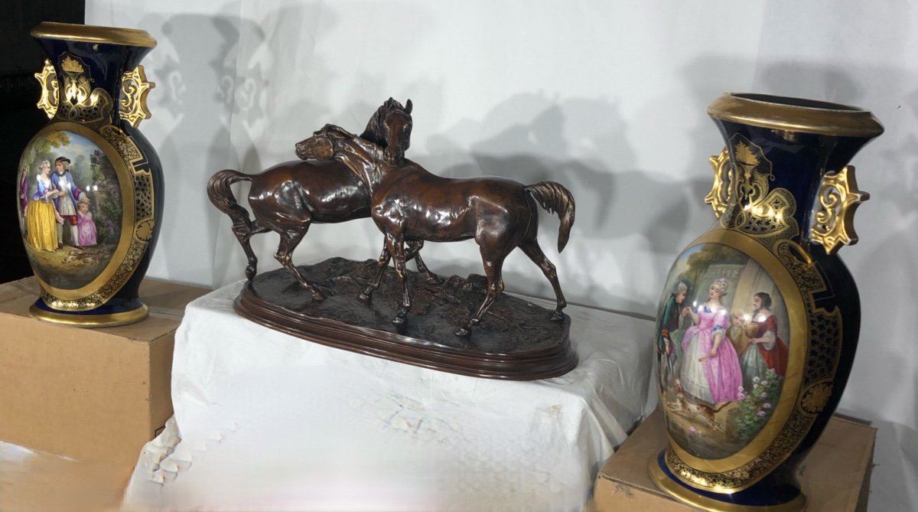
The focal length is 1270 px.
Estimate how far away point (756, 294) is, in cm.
170.4
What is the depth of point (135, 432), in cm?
221.5
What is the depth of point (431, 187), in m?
2.01
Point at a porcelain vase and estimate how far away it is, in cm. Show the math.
Location: (90, 177)
Opposite edges: (87, 326), (92, 28)
Size in the image = √((92 - 87)² + (326 - 28)²) = 298 px
Physical size ≈ 50.0 cm
Distance = focal length · physical size / size in the image = 1270 · 50.0 / 298 = 213.1 cm
